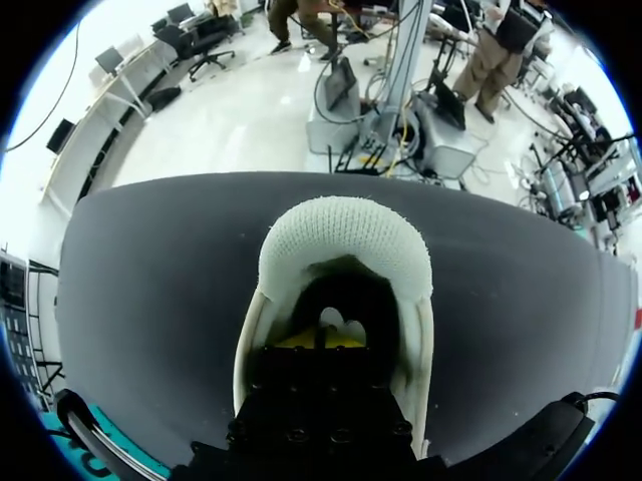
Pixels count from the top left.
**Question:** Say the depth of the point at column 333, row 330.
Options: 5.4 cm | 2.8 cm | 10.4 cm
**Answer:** 10.4 cm

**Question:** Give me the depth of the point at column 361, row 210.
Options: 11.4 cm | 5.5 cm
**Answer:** 5.5 cm

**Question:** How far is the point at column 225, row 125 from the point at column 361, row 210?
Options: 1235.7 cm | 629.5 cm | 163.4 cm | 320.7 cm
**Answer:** 163.4 cm

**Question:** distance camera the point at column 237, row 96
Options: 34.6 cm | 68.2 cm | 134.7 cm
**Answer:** 134.7 cm

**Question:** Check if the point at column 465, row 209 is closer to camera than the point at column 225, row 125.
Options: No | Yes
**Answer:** Yes

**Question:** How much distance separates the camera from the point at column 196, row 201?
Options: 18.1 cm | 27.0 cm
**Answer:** 18.1 cm

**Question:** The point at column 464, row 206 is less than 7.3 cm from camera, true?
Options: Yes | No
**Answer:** No

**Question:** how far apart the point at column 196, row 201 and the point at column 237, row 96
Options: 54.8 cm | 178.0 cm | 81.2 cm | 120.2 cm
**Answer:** 178.0 cm

